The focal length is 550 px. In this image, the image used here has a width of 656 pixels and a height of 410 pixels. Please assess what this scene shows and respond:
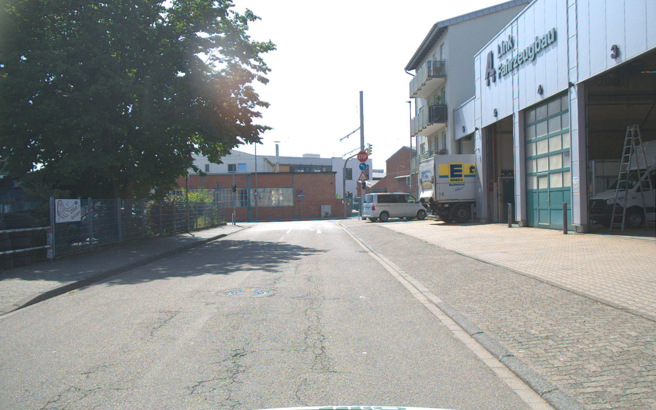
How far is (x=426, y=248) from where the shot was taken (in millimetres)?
16665

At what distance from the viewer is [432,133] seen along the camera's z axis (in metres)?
39.8

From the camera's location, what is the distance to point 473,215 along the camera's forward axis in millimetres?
29495

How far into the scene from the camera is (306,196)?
210 feet

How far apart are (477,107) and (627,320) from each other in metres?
24.4

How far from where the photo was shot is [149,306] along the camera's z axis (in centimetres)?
846

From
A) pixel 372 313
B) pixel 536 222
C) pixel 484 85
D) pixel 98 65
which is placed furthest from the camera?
pixel 484 85

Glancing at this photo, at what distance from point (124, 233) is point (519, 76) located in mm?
17451

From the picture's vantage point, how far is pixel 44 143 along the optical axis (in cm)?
2070

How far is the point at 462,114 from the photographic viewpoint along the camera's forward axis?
107ft

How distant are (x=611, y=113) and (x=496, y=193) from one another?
7.63 metres

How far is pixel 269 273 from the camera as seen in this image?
11.9m

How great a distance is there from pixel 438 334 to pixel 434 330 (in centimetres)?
11

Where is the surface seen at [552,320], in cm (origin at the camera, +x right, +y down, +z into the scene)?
(261, 135, 657)

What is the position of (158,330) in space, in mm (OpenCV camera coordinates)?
(-2152, 1503, 6768)

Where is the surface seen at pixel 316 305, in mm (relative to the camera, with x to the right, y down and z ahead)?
(-244, 1484, 8241)

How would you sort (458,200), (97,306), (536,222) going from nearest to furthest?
(97,306)
(536,222)
(458,200)

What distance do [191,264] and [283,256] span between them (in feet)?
8.68

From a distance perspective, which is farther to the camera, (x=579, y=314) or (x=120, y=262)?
(x=120, y=262)

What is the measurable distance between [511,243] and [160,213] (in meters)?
15.3

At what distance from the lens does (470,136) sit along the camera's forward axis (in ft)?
113

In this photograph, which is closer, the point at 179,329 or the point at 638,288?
the point at 179,329

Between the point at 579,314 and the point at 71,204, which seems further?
the point at 71,204
